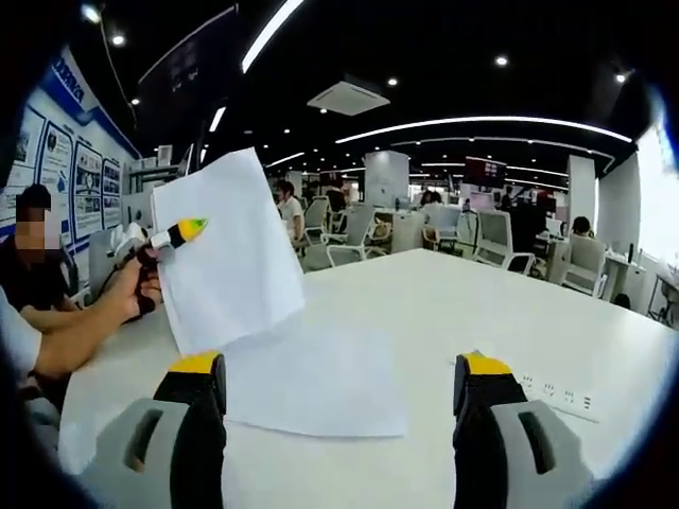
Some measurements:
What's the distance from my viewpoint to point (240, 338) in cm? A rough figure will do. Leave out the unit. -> 32
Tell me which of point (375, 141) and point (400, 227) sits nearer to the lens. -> point (400, 227)
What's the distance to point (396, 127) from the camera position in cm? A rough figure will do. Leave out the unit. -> 404
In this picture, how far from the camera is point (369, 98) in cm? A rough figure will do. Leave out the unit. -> 262
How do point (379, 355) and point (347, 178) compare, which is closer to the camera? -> point (379, 355)
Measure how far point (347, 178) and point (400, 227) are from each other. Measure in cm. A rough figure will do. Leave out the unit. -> 212
